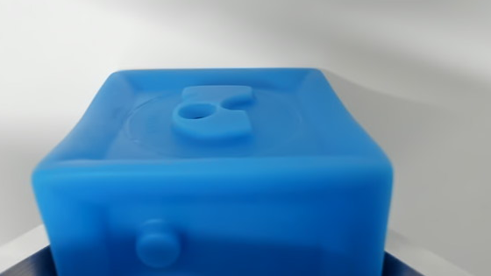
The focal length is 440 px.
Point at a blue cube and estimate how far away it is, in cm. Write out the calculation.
Location: (237, 180)
Endpoints: (32, 180), (391, 180)
Span in pixels = 391 − 32 = 359 px
True span ≈ 5.6 cm
Distance = focal length × true span ÷ span in pixels = 440 × 5.6 ÷ 359 = 6.9 cm
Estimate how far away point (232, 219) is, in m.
0.071
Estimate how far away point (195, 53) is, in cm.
11.3
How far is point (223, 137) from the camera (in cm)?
7.8
